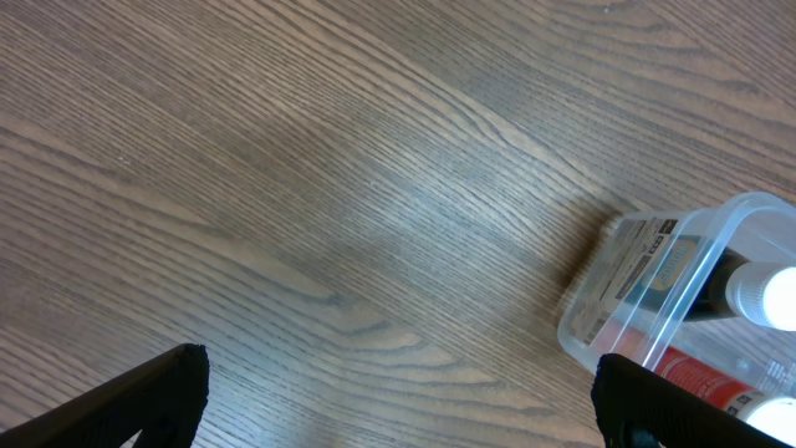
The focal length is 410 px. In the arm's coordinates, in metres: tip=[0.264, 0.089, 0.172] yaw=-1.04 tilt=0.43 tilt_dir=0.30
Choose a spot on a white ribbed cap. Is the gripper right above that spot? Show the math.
White ribbed cap: at (761, 285)
Spot straight below the gripper: (369, 264)
Offset right in the image ≈ 0.174 m
Offset up in the image ≈ 0.006 m (measured in the arm's xy plane; from this camera angle, the point appears below the landing spot)
Image right, in the arm's axes = (cos(yaw), sin(yaw)) = (cos(-1.04), sin(-1.04)) = (0.506, -0.862)
Image up, in the arm's axes = (-sin(yaw), cos(yaw)) = (0.862, 0.506)
Move = offset right × image right + offset up × image up = 0.174 × (0.506, -0.862) + 0.006 × (0.862, 0.506) = (0.093, -0.147) m
Target = tip + move = (0.264, 0.089) + (0.093, -0.147) = (0.357, -0.058) m
Distance to move = √(0.093² + (-0.147)²) = 0.174 m
Lined up (within 0.02 m)? 0.174 ≥ 0.02, so no
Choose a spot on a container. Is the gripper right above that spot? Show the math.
Container: at (637, 291)
Spot straight below the gripper: (369, 264)
Offset right in the image ≈ 0.145 m
Offset up in the image ≈ -0.005 m
Image right, in the arm's axes = (cos(yaw), sin(yaw)) = (cos(-1.04), sin(-1.04)) = (0.506, -0.862)
Image up, in the arm's axes = (-sin(yaw), cos(yaw)) = (0.862, 0.506)
Move = offset right × image right + offset up × image up = 0.145 × (0.506, -0.862) + (-0.005) × (0.862, 0.506) = (0.069, -0.128) m
Target = tip + move = (0.264, 0.089) + (0.069, -0.128) = (0.333, -0.039) m
Distance to move = √(0.069² + (-0.128)²) = 0.145 m
Lined up (within 0.02 m)? 0.145 ≥ 0.02, so no
